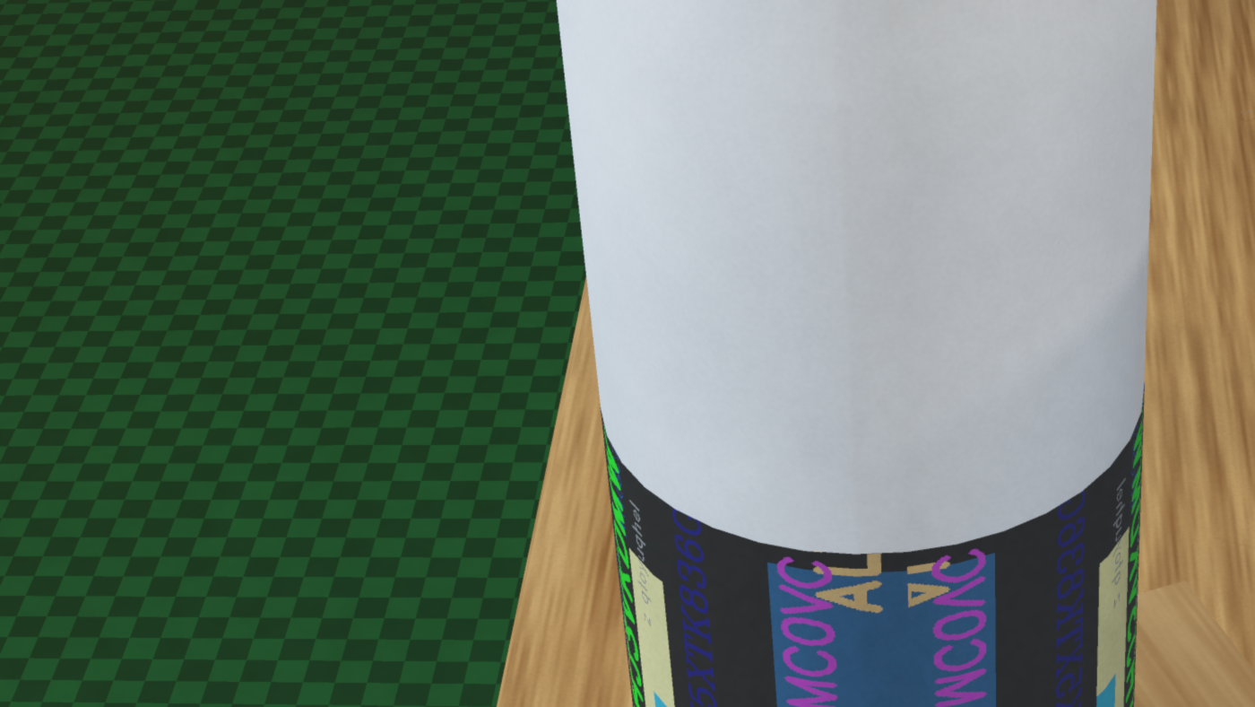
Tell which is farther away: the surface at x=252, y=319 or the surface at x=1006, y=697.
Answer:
the surface at x=252, y=319
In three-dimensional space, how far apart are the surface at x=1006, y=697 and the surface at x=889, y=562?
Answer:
roughly 3.7 cm
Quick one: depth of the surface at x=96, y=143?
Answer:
roughly 239.0 cm
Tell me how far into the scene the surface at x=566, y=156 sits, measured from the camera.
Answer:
roughly 230.5 cm
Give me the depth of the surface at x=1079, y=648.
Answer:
roughly 43.3 cm
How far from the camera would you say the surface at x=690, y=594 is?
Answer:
roughly 42.8 cm
